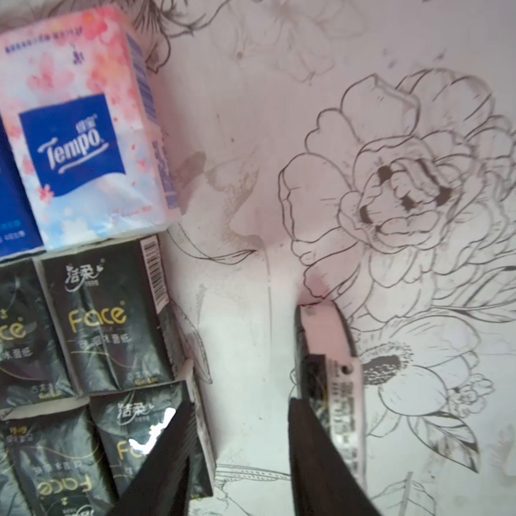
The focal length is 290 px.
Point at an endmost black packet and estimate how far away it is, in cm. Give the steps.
Location: (53, 446)
Edge pixels: (19, 479), (102, 451)
Apparent span = sqrt((102 - 19)**2 + (479 - 451)**2) = 88 px
Actual span ~ 4.5 cm
Depth = focal length * actual span / apparent span = 290 * 4.5 / 88 = 14.8 cm
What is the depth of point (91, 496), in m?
0.143
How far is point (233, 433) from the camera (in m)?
0.161
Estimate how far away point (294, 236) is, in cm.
13.9
